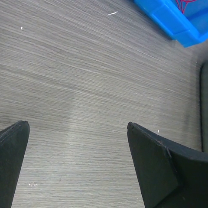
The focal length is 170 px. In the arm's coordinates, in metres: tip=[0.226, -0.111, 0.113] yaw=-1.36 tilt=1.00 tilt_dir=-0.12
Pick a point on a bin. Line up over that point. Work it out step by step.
Bin: at (168, 19)
Spot straight below the gripper: (45, 120)
Offset right in the picture: about 0.204 m
Offset up in the picture: about 0.175 m
Picture right, in the arm's axes = (cos(yaw), sin(yaw)) = (cos(-1.36), sin(-1.36)) = (0.209, -0.978)
Picture up, in the arm's axes = (-sin(yaw), cos(yaw)) = (0.978, 0.209)
Move = offset right * picture right + offset up * picture up = 0.204 * (0.209, -0.978) + 0.175 * (0.978, 0.209) = (0.214, -0.163) m
Goal = tip + move = (0.226, -0.111) + (0.214, -0.163) = (0.440, -0.274) m
Distance to move = sqrt(0.214^2 + (-0.163)^2) = 0.269 m
Lined up to begin with (within 0.02 m)? 0.269 >= 0.02, so no
